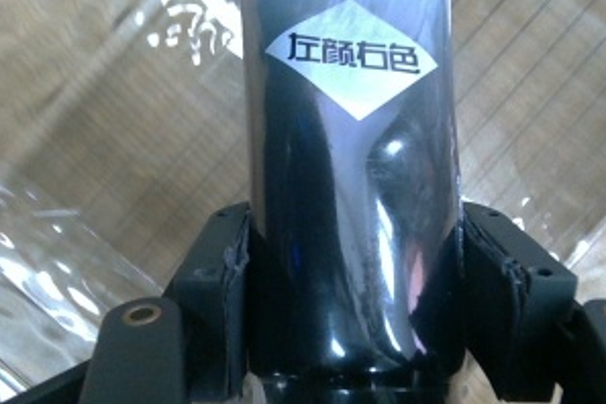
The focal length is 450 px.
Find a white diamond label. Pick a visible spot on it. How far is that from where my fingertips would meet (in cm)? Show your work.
Where the fingertips would meet: pixel (350, 235), depth ≈ 11.2 cm
White diamond label: pixel (343, 49), depth ≈ 7.8 cm
Ahead = object depth - fingertip depth = 7.8 - 11.2 = -3.4 cm
Right of the fingertips ≈ -0.4 cm
Down from the fingertips ≈ -3.5 cm
Distance = sqrt(ahead^2 + right^2 + down^2) = sqrt((-3.4)^2 + (-0.4)^2 + (-3.5)^2) = 4.9 cm
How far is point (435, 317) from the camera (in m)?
0.077
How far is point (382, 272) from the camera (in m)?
0.075
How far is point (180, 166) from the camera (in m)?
0.136
